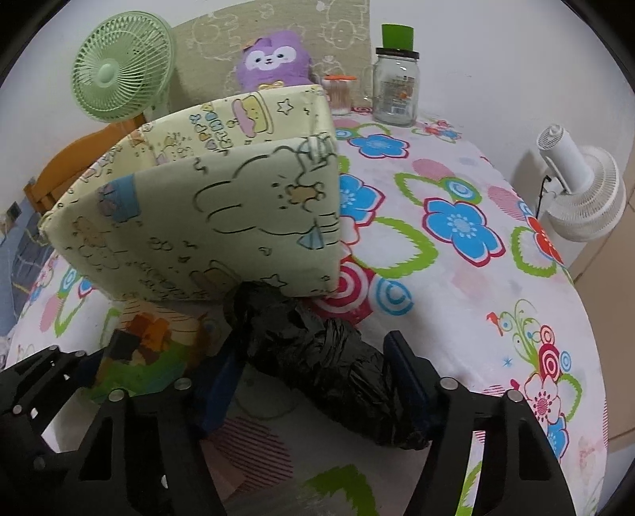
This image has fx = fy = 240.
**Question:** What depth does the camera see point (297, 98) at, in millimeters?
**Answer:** It's roughly 171mm from the lens.

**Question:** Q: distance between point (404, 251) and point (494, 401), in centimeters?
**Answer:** My estimate is 12.3cm.

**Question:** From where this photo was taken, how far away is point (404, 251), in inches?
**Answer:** Somewhere near 6.6in.

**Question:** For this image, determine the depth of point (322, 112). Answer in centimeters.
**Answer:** The depth is 9.6cm.

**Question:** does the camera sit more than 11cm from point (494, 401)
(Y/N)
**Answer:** N

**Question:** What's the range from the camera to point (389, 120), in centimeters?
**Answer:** 33.7cm from the camera.

